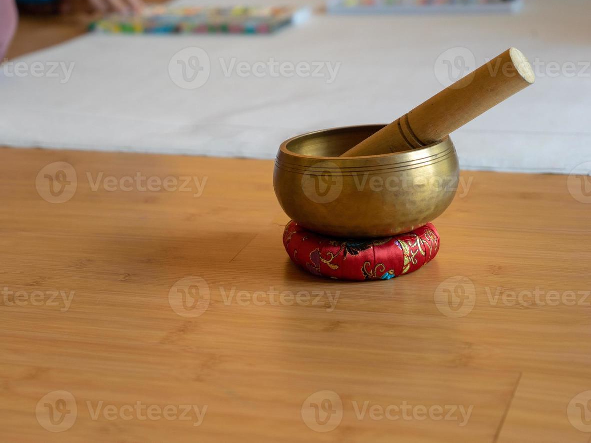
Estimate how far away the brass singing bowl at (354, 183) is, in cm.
97.8
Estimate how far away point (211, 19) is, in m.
1.96
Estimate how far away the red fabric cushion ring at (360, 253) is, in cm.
99.6
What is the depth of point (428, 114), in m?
0.97
